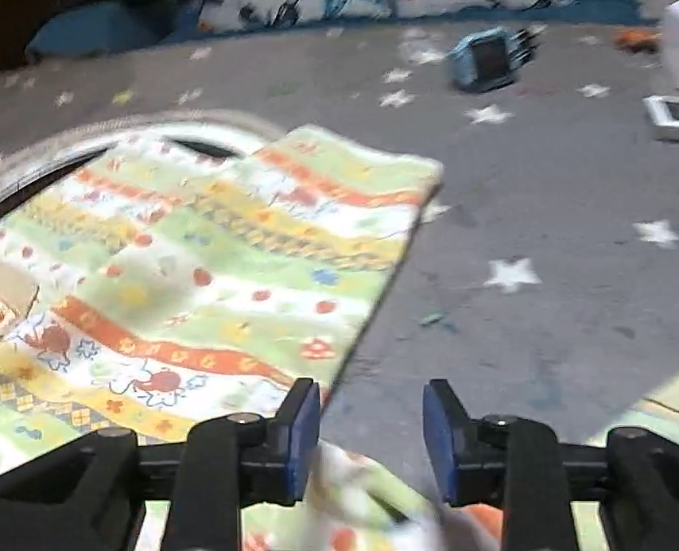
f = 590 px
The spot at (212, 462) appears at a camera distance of 8 cm.
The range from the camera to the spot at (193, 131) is 42 cm.
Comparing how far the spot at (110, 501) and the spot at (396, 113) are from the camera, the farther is the spot at (396, 113).
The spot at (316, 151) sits 35 cm from the camera.
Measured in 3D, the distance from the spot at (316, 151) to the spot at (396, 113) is 8 cm.
